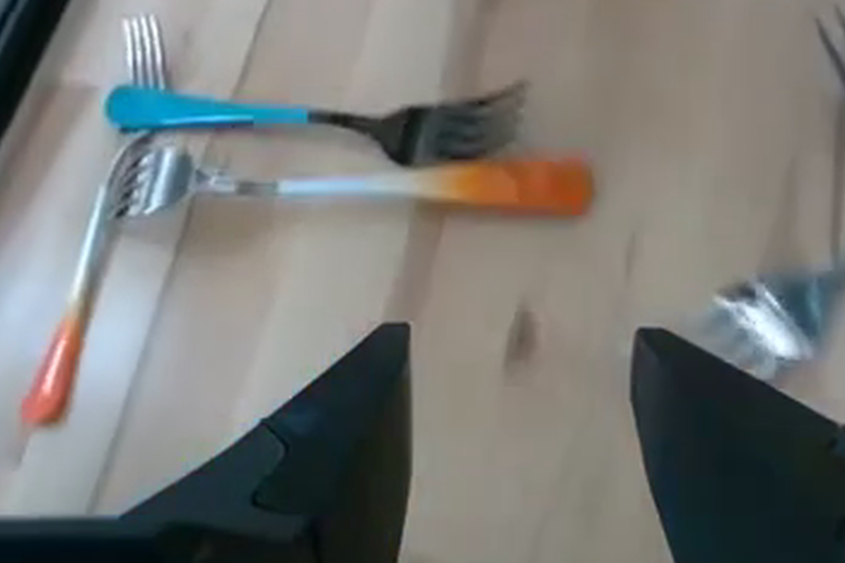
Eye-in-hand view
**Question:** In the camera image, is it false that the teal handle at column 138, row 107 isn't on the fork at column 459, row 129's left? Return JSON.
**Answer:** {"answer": "yes"}

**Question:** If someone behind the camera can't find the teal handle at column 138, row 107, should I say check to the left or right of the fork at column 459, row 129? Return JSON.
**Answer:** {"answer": "left"}

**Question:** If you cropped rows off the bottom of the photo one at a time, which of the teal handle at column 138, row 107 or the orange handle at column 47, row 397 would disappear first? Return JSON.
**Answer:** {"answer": "the orange handle"}

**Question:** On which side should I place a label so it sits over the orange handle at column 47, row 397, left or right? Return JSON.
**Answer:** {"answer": "left"}

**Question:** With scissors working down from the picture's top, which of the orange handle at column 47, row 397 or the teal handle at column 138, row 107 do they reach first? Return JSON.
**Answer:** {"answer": "the teal handle"}

